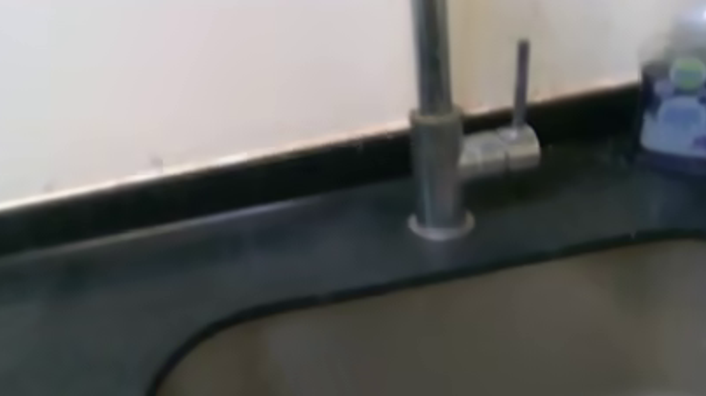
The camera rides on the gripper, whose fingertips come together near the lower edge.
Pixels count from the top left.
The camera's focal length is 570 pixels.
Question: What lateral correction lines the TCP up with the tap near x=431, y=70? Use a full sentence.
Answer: The sideways correction needed to align the end effector with the tap near x=431, y=70 is 0.080 metres to the right.

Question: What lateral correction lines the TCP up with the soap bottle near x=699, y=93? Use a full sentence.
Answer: The sideways correction needed to align the end effector with the soap bottle near x=699, y=93 is 0.265 metres to the right.

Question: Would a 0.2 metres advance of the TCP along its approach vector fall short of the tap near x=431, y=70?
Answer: Yes.

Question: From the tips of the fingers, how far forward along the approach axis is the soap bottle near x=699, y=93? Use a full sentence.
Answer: Projected onto the approach axis, the distance from the fingertips to the soap bottle near x=699, y=93 comes to 0.313 metres.

